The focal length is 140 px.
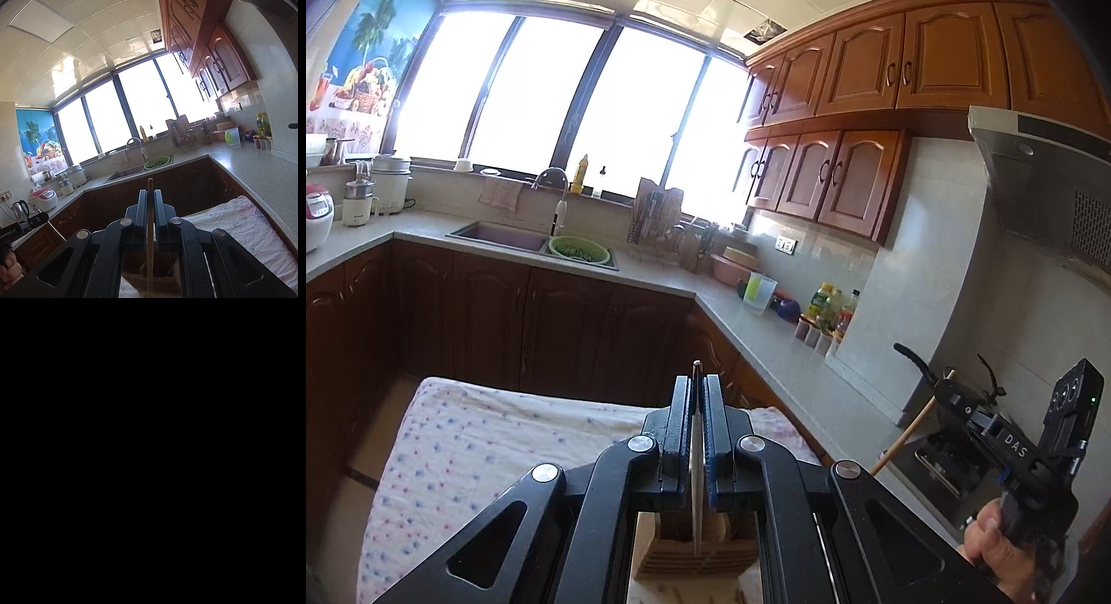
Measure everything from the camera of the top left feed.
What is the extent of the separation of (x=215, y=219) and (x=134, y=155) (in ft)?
5.105

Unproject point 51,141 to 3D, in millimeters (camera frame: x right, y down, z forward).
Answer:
(-1695, -163, 2051)

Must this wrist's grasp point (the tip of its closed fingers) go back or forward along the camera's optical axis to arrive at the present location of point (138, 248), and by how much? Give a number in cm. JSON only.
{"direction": "back", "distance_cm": 6.4}

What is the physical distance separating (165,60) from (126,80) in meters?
0.749

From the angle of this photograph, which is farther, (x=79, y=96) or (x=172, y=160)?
(x=79, y=96)

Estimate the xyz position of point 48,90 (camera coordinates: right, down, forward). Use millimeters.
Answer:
(-1540, -933, 1623)

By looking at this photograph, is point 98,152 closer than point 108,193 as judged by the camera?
No

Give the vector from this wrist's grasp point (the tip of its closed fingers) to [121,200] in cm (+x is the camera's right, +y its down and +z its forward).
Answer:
(-29.5, 50.8, 131.0)

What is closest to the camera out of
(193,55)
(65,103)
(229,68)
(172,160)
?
(229,68)

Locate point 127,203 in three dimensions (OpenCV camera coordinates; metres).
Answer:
(-0.229, 0.582, 1.429)

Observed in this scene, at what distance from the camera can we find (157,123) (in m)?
2.112

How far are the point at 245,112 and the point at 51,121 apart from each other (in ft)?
9.821

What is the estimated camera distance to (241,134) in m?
1.189

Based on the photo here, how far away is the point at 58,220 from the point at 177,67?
8.494 ft

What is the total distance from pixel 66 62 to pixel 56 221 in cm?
175.1

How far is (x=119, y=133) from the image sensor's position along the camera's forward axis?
7.301 feet

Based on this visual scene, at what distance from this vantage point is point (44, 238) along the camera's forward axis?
735mm

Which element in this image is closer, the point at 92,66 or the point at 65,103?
the point at 92,66

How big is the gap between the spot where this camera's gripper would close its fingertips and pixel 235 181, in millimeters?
688

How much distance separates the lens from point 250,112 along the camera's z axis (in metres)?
1.071

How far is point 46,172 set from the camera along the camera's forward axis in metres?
1.575

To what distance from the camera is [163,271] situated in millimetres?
218

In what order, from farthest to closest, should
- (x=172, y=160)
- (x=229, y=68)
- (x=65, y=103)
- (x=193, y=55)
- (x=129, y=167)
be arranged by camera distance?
1. (x=65, y=103)
2. (x=129, y=167)
3. (x=172, y=160)
4. (x=193, y=55)
5. (x=229, y=68)

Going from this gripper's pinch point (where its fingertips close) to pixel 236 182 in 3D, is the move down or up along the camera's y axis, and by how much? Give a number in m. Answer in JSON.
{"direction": "down", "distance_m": 0.126}

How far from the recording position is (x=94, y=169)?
2084 millimetres

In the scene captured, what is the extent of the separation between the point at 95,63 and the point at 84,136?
1.258m

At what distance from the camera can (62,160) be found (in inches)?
85.07
